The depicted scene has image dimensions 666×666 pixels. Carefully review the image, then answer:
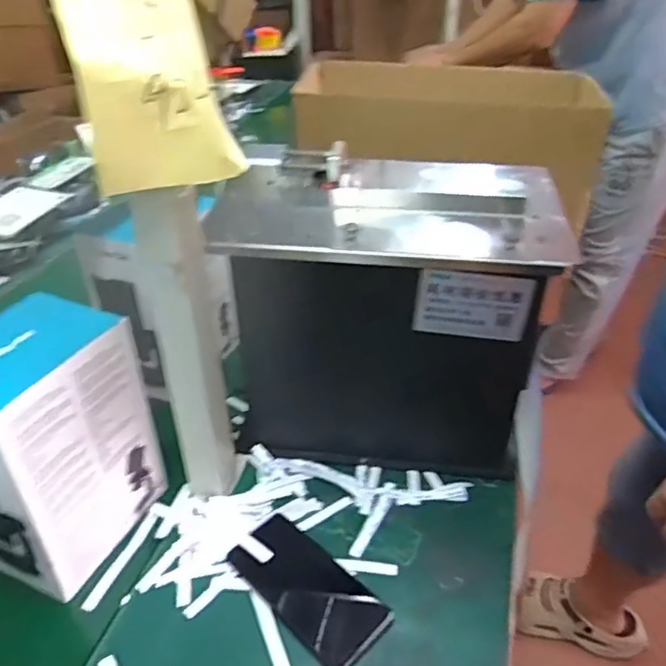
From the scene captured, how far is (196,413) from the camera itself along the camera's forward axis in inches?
23.43

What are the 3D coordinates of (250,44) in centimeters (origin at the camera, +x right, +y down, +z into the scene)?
(-31.4, -109.7, 229.5)

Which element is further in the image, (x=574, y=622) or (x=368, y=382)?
(x=574, y=622)

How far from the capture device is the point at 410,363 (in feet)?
2.142

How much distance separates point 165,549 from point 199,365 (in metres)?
0.204

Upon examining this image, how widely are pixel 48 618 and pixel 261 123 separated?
5.858 ft

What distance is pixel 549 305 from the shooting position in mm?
1862

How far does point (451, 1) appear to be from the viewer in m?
2.113

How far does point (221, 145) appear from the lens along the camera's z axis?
1.415 ft

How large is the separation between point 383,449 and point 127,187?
42.9 centimetres

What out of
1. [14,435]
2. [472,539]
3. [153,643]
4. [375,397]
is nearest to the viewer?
[14,435]

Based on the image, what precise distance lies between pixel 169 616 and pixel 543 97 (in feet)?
3.479

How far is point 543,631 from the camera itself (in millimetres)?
1321

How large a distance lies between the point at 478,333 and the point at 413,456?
20.0 centimetres

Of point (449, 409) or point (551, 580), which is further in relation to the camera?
point (551, 580)

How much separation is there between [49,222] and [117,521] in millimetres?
768

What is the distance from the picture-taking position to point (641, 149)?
1449 mm

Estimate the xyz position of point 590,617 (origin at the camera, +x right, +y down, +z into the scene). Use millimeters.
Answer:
(570, 630, 1346)

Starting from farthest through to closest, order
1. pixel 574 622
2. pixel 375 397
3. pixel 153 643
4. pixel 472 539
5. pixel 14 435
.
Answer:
pixel 574 622
pixel 375 397
pixel 472 539
pixel 153 643
pixel 14 435

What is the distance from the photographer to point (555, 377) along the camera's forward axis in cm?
199.2

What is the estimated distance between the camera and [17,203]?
3.986 ft

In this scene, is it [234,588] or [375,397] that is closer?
[234,588]

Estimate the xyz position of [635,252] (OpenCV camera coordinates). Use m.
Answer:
(0.849, -0.227, 1.685)
